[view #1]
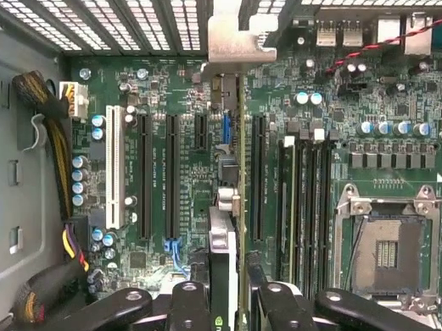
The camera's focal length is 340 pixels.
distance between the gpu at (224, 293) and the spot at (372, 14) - 19.3cm
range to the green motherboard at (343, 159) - 24.6cm
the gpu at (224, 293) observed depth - 14.0cm
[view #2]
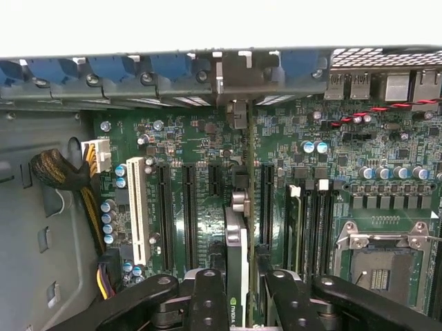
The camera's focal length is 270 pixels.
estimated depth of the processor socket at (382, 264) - 22.1cm
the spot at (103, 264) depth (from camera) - 21.0cm
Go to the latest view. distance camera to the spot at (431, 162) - 20.7cm
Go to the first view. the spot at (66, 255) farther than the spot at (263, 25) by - 9.6cm
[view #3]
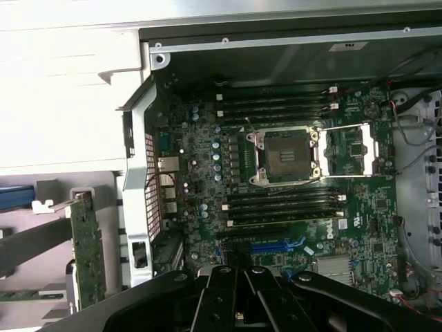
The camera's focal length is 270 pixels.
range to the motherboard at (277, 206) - 35.1cm
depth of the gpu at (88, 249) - 31.2cm
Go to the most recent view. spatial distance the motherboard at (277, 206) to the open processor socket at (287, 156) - 6.7cm
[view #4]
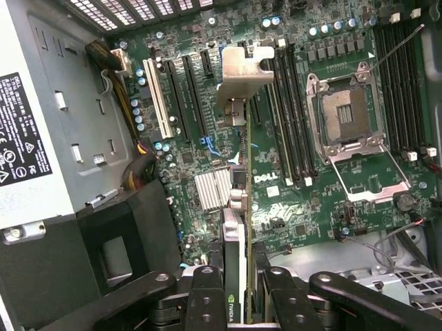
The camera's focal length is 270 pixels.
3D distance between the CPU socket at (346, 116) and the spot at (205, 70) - 16.3cm
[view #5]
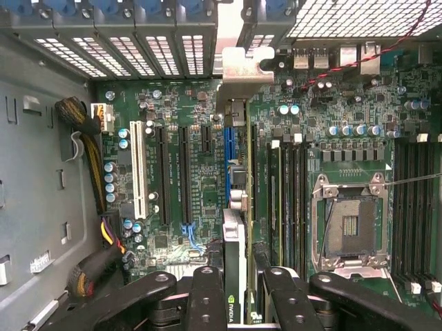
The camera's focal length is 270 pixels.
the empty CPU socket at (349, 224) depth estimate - 26.2cm
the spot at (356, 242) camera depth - 26.4cm
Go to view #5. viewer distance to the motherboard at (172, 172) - 25.1cm
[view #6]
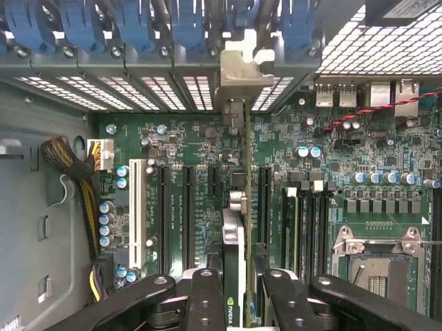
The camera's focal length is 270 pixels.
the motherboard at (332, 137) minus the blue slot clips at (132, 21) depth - 12.3cm
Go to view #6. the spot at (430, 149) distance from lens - 22.1cm
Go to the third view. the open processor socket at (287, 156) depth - 35.0cm
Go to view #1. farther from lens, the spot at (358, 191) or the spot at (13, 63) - The spot at (358, 191)
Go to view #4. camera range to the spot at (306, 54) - 29.3cm
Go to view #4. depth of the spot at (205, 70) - 29.2cm
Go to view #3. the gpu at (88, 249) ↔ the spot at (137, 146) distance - 17.0cm
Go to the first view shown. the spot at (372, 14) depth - 21.5cm
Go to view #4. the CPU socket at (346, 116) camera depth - 30.0cm
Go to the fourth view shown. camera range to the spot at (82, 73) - 23.1cm
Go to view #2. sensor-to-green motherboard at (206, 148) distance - 21.2cm
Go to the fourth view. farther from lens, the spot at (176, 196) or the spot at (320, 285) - The spot at (176, 196)
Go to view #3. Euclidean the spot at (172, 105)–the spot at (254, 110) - 10.6cm
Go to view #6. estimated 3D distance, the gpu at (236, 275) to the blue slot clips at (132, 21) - 12.2cm
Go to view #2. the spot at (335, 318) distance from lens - 9.2cm
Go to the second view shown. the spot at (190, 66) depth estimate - 9.1cm
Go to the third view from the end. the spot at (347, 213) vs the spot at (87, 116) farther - The spot at (347, 213)
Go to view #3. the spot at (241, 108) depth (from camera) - 34.5cm
